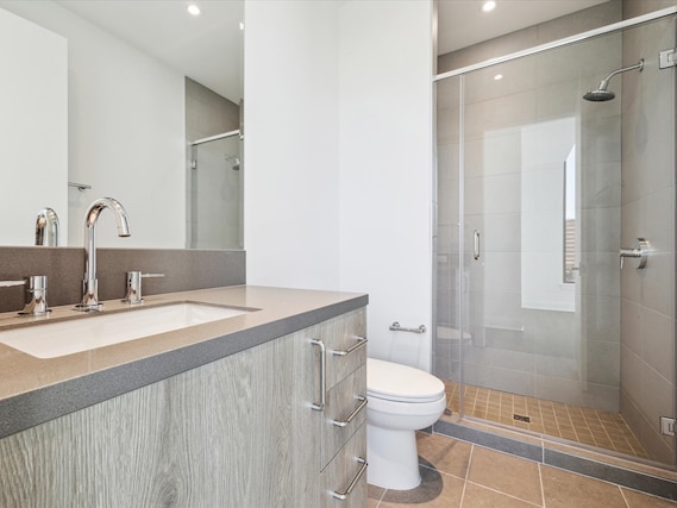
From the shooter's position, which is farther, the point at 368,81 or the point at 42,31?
the point at 368,81

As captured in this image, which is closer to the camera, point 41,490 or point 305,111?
point 41,490

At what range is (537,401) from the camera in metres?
2.11

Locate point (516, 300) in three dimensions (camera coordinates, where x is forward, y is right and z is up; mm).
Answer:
(2268, 1160, -303)

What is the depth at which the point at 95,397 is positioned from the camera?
398 millimetres

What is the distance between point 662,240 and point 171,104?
2143 millimetres

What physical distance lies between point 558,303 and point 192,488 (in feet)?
7.51

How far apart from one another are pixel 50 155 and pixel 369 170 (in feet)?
5.26

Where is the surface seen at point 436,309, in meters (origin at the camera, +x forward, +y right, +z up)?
(2.05, 0.57, -0.33)

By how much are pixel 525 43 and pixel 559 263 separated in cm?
166

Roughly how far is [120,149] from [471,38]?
8.77 ft

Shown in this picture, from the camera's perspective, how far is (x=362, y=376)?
1.10 meters

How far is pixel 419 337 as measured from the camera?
2.01 m

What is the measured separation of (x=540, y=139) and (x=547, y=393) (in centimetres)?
157

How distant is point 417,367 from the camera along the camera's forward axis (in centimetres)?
201

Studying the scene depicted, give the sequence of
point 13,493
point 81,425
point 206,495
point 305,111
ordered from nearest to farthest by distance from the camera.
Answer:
point 13,493
point 81,425
point 206,495
point 305,111

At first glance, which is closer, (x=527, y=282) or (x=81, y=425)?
(x=81, y=425)

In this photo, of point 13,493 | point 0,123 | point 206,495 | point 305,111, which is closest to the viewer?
point 13,493

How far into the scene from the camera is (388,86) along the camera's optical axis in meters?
2.10

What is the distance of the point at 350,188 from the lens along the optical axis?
7.30 feet

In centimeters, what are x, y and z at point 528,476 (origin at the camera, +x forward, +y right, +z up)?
(158, 86, -101)

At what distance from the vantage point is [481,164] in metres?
2.26

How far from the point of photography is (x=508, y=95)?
221 cm
